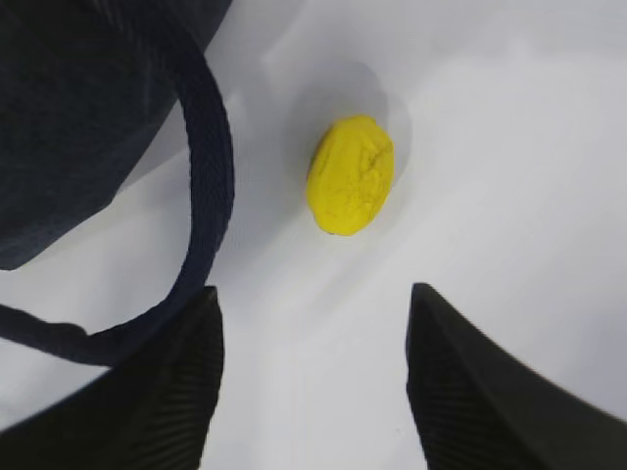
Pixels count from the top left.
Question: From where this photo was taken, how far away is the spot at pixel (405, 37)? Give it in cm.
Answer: 31.7 cm

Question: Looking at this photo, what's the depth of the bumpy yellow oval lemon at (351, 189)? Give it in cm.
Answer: 27.7 cm

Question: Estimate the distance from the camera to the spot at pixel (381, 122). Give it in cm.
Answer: 31.6 cm

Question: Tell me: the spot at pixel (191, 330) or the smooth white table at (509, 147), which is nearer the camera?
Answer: the spot at pixel (191, 330)

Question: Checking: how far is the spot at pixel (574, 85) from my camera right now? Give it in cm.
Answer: 31.4 cm

